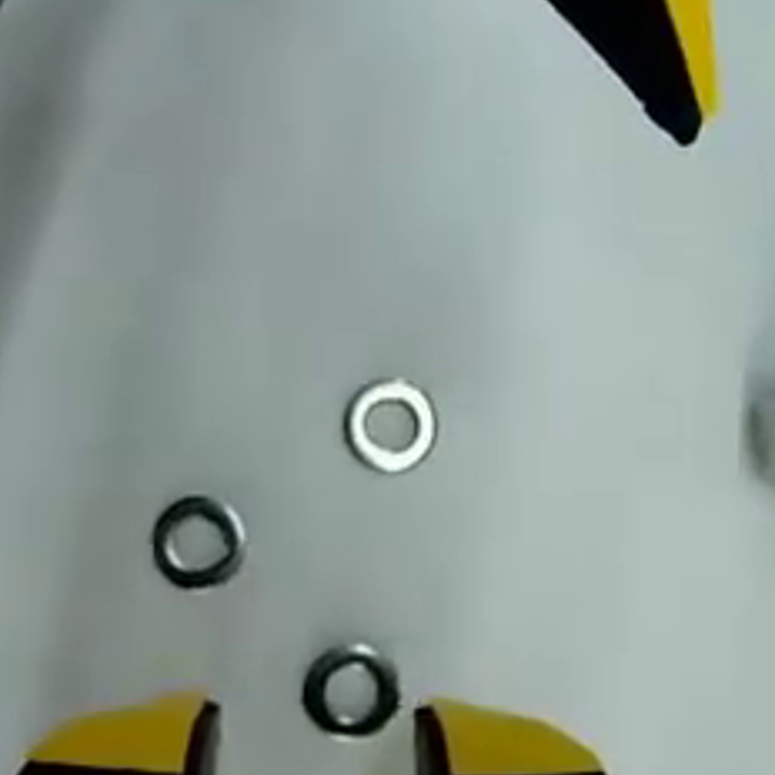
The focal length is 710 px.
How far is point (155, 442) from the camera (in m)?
0.146
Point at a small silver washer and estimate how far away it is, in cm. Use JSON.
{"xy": [389, 392], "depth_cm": 14.6}
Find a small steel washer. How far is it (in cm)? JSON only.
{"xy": [198, 509], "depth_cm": 14.1}
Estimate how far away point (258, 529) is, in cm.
14.1
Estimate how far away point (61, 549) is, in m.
0.141
